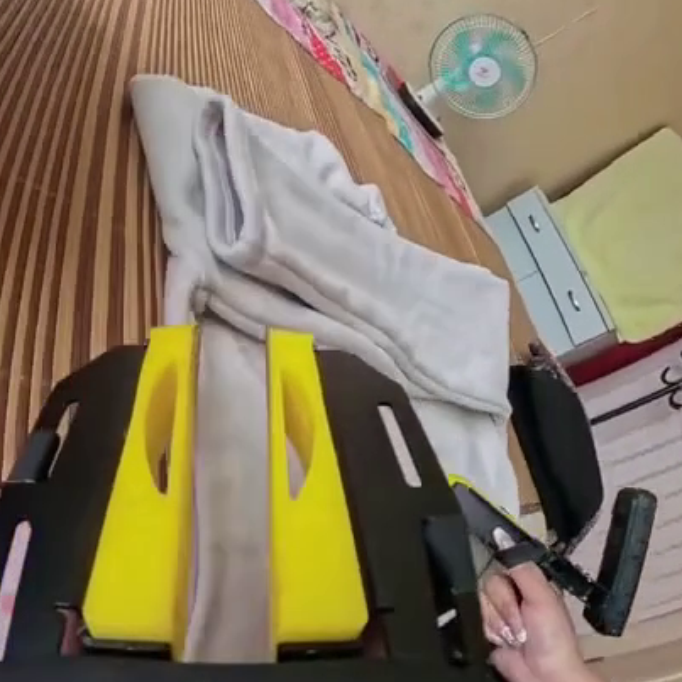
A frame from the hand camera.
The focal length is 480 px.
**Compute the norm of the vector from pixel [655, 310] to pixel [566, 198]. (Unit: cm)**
About 82.7 cm apart.

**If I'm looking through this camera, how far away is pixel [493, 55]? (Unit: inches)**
The depth is 60.0 in.

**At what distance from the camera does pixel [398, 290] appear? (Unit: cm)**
Depth: 46.2 cm.

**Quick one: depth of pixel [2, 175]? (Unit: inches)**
Looks like 7.0 in.

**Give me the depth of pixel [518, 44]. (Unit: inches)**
That's 58.6 in.

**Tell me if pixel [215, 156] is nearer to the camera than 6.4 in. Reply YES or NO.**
NO

